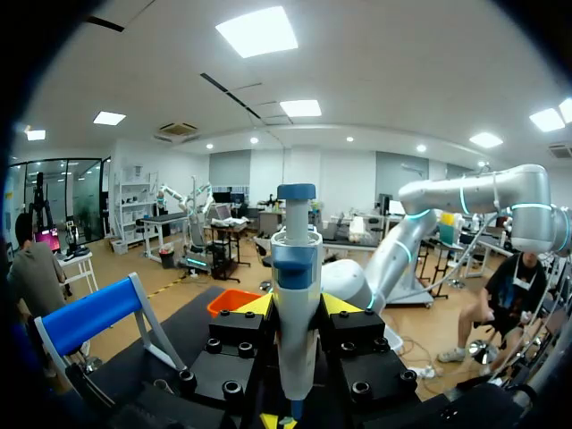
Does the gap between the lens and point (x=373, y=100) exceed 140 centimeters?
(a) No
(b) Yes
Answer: b
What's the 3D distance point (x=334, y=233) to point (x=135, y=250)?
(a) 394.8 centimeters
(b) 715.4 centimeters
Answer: a
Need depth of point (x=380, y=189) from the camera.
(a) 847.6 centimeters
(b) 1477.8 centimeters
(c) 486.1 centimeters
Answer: c
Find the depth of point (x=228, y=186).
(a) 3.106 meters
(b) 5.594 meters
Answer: b
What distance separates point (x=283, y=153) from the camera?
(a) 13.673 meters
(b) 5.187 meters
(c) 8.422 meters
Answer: b
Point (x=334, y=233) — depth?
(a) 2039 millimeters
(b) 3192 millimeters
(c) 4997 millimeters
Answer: a
